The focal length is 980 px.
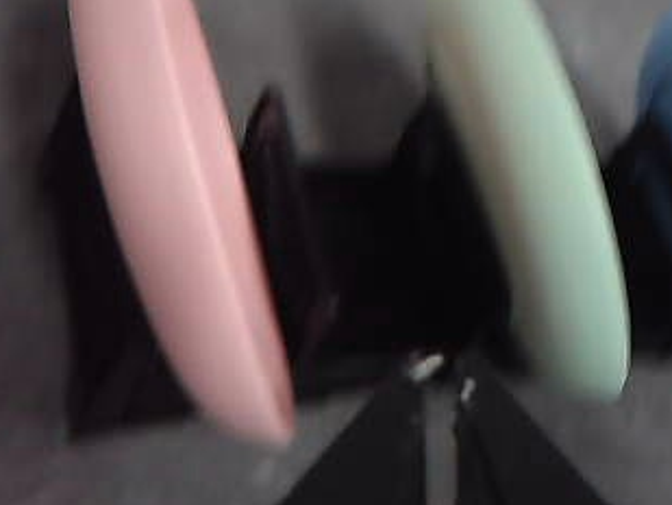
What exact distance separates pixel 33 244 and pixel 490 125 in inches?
7.60

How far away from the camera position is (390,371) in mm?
430

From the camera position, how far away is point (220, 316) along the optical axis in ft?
0.844

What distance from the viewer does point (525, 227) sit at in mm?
329

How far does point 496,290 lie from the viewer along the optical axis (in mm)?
390

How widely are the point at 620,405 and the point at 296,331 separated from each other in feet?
0.659

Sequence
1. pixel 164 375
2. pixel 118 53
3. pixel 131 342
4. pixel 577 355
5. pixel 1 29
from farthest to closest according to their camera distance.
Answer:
pixel 1 29 > pixel 164 375 > pixel 577 355 > pixel 131 342 > pixel 118 53

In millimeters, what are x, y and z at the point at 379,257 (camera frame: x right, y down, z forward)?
(20, 3, 468)

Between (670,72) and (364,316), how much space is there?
201 mm

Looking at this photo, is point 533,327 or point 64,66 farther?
point 64,66

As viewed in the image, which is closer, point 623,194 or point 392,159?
point 392,159

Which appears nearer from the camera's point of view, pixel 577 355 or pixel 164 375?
pixel 577 355

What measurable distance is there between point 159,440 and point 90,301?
60mm

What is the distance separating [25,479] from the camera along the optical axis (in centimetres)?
36.6

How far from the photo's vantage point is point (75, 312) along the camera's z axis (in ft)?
1.310

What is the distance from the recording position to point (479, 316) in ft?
1.360

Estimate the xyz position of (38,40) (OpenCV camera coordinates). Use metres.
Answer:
(-0.135, -0.097, 0.461)

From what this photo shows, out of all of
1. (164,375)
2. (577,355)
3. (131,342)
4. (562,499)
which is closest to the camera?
(562,499)

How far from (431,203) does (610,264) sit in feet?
0.491

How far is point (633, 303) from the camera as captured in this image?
52.4 cm

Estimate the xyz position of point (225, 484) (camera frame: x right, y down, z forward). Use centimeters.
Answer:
(-4.1, 8.7, 39.4)

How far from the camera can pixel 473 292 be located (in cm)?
42.3

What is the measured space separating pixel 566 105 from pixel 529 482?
23.6cm
